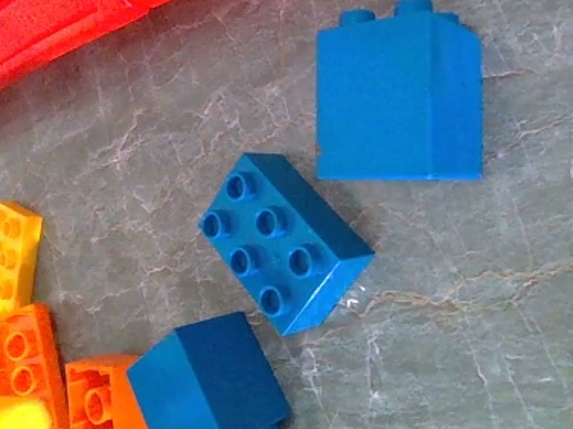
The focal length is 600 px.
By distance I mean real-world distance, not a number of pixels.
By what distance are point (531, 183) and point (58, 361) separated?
0.234m

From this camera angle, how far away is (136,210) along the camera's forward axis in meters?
0.249

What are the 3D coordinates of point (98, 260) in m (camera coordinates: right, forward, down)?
(-0.084, 0.267, 0.020)

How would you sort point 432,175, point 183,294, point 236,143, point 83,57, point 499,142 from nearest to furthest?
point 432,175, point 499,142, point 236,143, point 183,294, point 83,57

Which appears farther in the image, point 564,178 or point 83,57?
point 83,57

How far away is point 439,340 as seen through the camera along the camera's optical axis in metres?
0.168

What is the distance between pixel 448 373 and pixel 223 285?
0.087 metres

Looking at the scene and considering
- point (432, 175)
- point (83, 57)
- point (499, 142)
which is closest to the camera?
point (432, 175)

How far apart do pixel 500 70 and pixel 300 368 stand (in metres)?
0.111

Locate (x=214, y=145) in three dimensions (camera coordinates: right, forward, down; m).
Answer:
(-0.027, 0.219, -0.026)

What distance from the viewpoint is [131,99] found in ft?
0.814

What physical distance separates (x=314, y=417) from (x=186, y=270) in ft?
0.239

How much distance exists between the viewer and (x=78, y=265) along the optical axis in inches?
10.92

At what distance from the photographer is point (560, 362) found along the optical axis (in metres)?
0.148

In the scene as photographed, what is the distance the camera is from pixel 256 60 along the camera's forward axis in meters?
0.204

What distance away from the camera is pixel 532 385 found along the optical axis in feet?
0.501

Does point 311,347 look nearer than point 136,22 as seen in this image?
Yes

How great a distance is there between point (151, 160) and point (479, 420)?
0.153 metres

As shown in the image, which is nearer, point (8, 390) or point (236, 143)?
point (236, 143)

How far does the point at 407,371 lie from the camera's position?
0.572ft

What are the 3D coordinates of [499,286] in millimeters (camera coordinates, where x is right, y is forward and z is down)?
(55, 157, 19)

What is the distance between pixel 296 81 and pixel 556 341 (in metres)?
0.108

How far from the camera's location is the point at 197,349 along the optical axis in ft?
0.623
